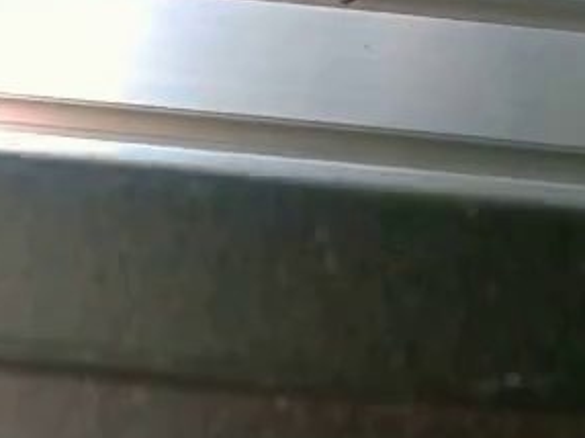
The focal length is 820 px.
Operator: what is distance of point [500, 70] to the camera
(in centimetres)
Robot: around 20.6 centimetres
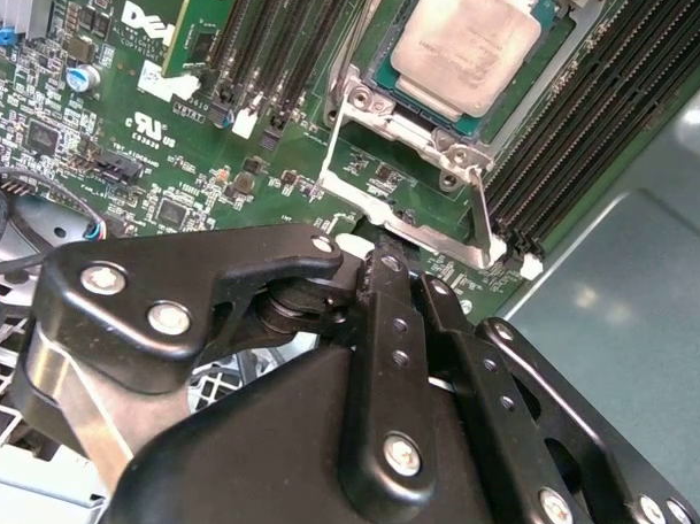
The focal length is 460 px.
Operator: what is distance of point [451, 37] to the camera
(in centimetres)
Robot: around 15.9 centimetres
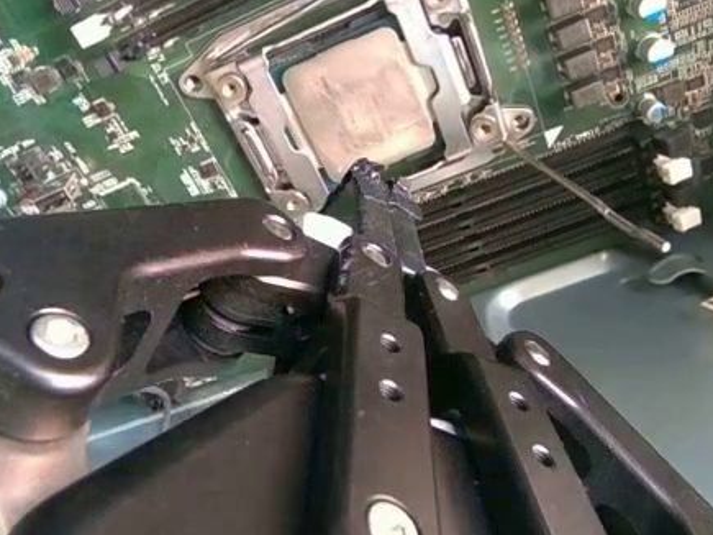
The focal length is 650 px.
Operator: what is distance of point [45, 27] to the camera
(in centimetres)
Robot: around 19.6 centimetres
